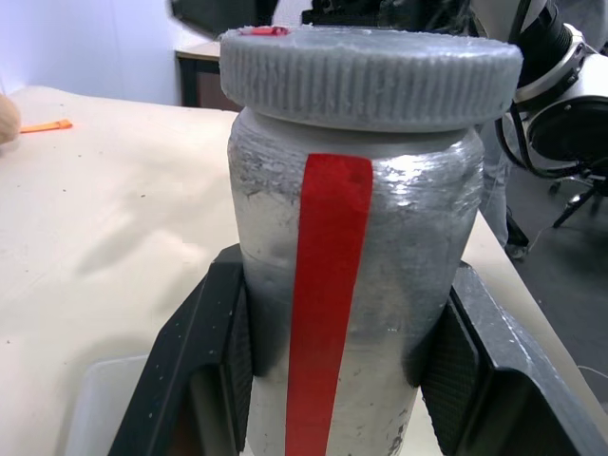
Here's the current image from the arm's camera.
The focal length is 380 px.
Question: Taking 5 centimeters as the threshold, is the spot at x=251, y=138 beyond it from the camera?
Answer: Yep.

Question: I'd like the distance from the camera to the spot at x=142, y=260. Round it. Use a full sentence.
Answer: The camera is separated from the spot at x=142, y=260 by 32 centimeters.

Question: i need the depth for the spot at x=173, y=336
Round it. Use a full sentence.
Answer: From the look of it, the spot at x=173, y=336 is 6 centimeters from the camera.

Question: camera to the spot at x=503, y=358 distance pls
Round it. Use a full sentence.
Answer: The distance between the camera and the spot at x=503, y=358 comes out to 6 centimeters.

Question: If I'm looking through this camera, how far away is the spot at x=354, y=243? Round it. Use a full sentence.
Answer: Looking through the camera, the spot at x=354, y=243 is about 6 centimeters away.

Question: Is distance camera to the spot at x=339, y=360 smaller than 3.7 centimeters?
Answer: Nope.

